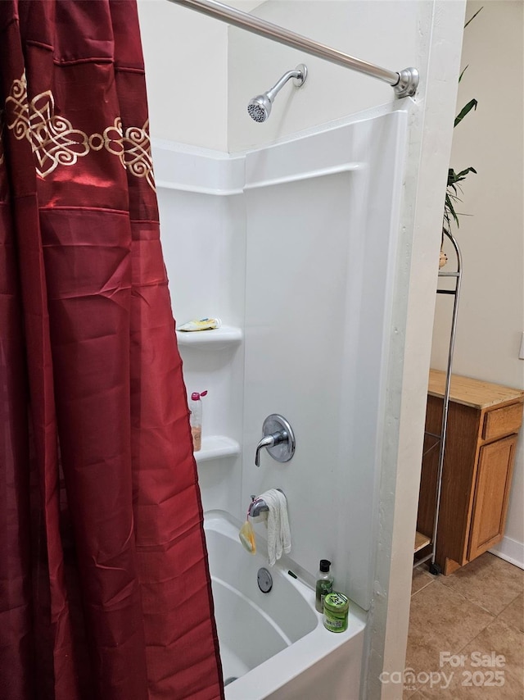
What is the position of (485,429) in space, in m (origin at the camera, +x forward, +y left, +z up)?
(2.15, -1.03, -0.37)

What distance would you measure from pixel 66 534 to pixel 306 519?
0.85 metres

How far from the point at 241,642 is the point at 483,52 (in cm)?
287

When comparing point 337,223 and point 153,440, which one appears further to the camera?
point 337,223

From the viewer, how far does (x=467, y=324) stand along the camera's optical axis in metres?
2.57

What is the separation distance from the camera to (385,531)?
3.93 feet

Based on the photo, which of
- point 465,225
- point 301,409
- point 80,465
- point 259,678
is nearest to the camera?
point 80,465

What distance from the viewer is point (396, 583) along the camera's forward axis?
4.04ft

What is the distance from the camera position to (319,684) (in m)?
1.19

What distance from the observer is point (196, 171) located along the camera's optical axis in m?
1.56

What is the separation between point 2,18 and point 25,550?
701mm

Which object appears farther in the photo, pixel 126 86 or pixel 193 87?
pixel 193 87

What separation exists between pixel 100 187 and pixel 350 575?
1154 millimetres

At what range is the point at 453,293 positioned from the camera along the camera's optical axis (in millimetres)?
2090

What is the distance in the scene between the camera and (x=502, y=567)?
2426mm

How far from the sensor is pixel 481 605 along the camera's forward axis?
84.0 inches

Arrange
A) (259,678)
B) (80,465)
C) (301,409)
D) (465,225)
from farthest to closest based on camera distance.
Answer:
(465,225) → (301,409) → (259,678) → (80,465)

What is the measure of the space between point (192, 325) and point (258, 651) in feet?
3.51

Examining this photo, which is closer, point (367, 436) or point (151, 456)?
point (151, 456)

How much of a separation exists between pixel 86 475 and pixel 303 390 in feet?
2.64

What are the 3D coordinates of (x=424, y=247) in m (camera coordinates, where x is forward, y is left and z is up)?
(1.11, -0.38, 0.24)

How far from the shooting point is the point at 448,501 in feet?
7.52

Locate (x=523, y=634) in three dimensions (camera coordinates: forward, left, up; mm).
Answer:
(1974, -1102, -1195)
